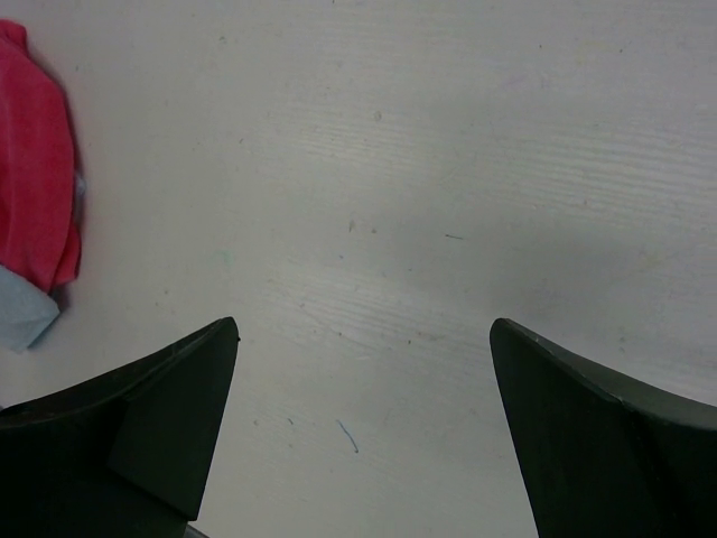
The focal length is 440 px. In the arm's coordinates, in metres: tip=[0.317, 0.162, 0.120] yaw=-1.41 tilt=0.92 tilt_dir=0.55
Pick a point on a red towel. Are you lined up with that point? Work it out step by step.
Red towel: at (38, 230)
Spot straight below the gripper: (450, 299)
Gap right in the picture ≈ -0.331 m
Gap up in the picture ≈ 0.045 m
Picture right, in the arm's axes = (cos(yaw), sin(yaw)) = (cos(-1.41), sin(-1.41)) = (0.160, -0.987)
Picture up, in the arm's axes = (-sin(yaw), cos(yaw)) = (0.987, 0.160)
Move = gap right × picture right + gap up × picture up = -0.331 × (0.160, -0.987) + 0.045 × (0.987, 0.160) = (-0.009, 0.334) m
Goal = tip + move = (0.317, 0.162) + (-0.009, 0.334) = (0.308, 0.496) m
Length of the move = √((-0.009)² + 0.334²) = 0.334 m
Lined up (within 0.02 m)? 0.334 ≥ 0.02, so no
